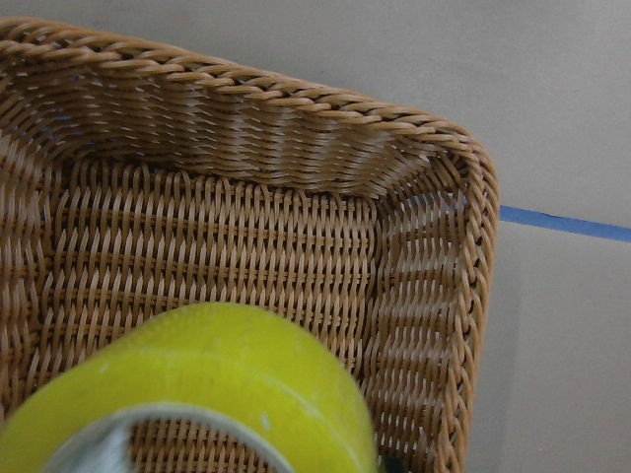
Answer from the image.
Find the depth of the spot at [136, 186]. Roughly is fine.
0.24 metres

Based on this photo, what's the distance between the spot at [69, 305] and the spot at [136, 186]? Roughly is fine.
0.07 metres

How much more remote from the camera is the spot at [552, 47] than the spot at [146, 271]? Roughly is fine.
0.08 metres

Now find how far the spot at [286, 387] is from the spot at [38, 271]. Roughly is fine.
0.15 metres

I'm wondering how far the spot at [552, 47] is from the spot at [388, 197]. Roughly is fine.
0.17 metres

